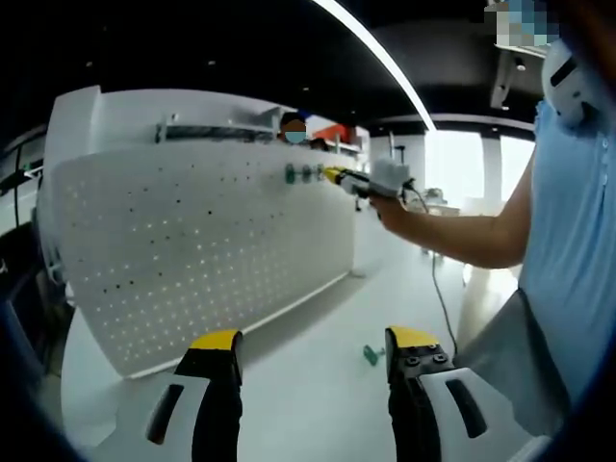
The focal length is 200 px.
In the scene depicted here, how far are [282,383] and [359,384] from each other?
12.3 cm

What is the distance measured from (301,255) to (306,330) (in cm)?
17.5

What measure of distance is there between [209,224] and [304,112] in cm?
408.2

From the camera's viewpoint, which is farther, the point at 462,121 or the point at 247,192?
the point at 462,121

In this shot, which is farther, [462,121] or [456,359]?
[462,121]

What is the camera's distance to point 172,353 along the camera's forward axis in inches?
10.25

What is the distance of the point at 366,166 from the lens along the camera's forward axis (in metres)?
4.702

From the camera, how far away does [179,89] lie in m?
1.786

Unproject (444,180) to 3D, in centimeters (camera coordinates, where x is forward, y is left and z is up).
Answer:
(409.2, -321.5, 133.7)

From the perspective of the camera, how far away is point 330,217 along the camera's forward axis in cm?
54.5

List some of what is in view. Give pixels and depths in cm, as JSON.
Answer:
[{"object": "spare hook", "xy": [371, 354], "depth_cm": 30.3}, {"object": "worktop", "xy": [308, 385], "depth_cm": 26.1}]

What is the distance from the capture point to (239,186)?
335 mm

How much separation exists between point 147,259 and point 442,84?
4.230 m

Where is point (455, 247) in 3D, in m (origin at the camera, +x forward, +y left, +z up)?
(0.315, -0.270, -0.023)

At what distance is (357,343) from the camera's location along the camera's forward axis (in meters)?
0.354

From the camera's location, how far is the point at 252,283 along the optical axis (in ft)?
1.269

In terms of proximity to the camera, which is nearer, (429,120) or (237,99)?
(237,99)

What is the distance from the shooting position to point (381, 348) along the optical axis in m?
0.329
